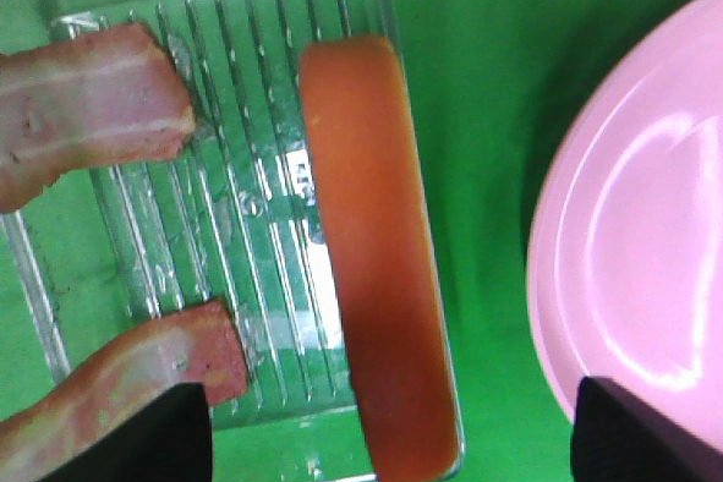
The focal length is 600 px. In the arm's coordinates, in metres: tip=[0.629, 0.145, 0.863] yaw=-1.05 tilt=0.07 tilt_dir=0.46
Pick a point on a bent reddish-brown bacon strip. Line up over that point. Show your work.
Bent reddish-brown bacon strip: pixel (99, 98)
Spot straight below the gripper: (388, 423)
Offset right in the image: about -0.107 m
Offset up in the image: about 0.056 m
Image right, in the arm's axes = (cos(yaw), sin(yaw)) = (cos(-1.05), sin(-1.05)) = (0.498, -0.867)
Image up, in the arm's axes = (-sin(yaw), cos(yaw)) = (0.867, 0.498)
Move = offset right * image right + offset up * image up = -0.107 * (0.498, -0.867) + 0.056 * (0.867, 0.498) = (-0.005, 0.121) m
Target = tip + move = (0.629, 0.145) + (-0.005, 0.121) = (0.624, 0.266) m
Length of the move = sqrt((-0.005)^2 + 0.121^2) = 0.121 m
Already lined up (within 0.02 m)? 0.121 >= 0.02, so no
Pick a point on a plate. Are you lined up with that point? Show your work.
Plate: pixel (656, 247)
Spot straight below the gripper: (388, 423)
Offset right in the image: about 0.106 m
Offset up in the image: about 0.005 m
Image right, in the arm's axes = (cos(yaw), sin(yaw)) = (cos(-1.05), sin(-1.05)) = (0.498, -0.867)
Image up, in the arm's axes = (-sin(yaw), cos(yaw)) = (0.867, 0.498)
Move = offset right * image right + offset up * image up = 0.106 * (0.498, -0.867) + 0.005 * (0.867, 0.498) = (0.057, -0.089) m
Target = tip + move = (0.629, 0.145) + (0.057, -0.089) = (0.686, 0.056) m
Length of the move = sqrt(0.057^2 + (-0.089)^2) = 0.106 m
Lined up (within 0.02 m)? 0.106 >= 0.02, so no
